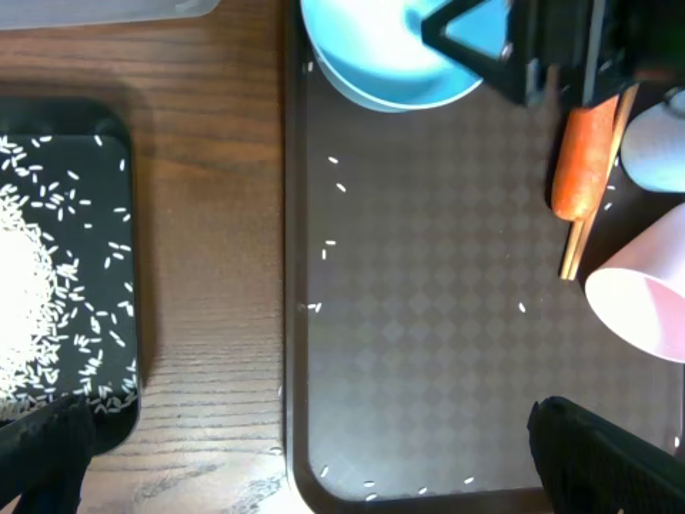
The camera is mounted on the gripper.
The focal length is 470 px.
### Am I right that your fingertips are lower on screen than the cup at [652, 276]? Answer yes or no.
Yes.

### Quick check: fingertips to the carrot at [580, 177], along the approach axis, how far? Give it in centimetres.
Estimated 21.1 centimetres.

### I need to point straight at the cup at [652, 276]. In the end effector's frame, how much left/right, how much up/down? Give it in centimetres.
Move 18.8 centimetres right and 5.0 centimetres down.

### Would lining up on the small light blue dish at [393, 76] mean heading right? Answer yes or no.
Yes

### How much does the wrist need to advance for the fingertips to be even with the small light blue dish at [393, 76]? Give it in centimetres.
24.0 centimetres forward.

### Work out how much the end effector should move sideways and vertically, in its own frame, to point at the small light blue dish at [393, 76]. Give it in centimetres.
You'd move 4.8 centimetres right and 4.6 centimetres up.

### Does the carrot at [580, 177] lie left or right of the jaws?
Confirmed: right.

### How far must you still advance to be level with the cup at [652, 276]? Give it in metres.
The cup at [652, 276] is 0.156 metres ahead.

